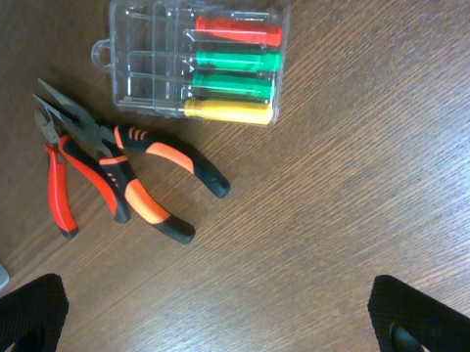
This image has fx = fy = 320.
Is the closest approach of the TCP's axis to the pliers seen at 112,141 within 5 centimetres?
nope
distance camera the pliers seen at 112,141
23.1 centimetres
